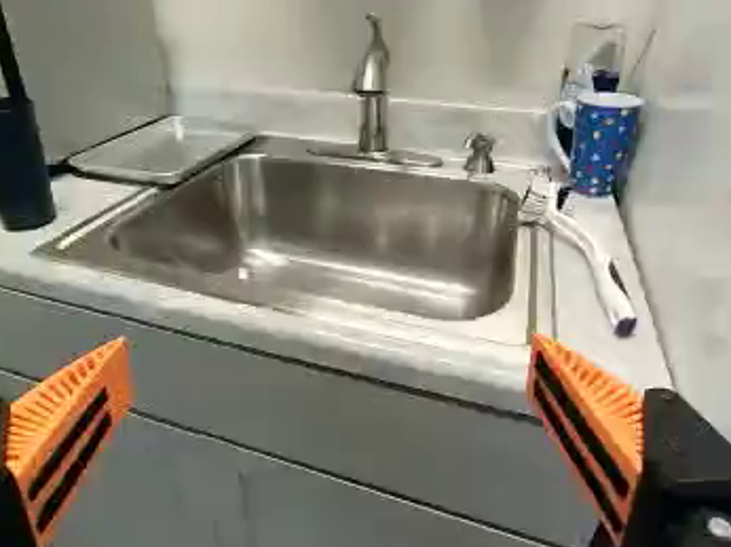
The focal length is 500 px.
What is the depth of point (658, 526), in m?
0.11
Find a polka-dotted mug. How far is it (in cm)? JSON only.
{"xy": [605, 119], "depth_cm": 69.6}
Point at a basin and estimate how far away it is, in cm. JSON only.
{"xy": [275, 227], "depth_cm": 97.9}
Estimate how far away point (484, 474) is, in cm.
48.5
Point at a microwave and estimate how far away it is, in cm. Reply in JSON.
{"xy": [64, 41], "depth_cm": 80.5}
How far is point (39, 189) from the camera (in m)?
0.67
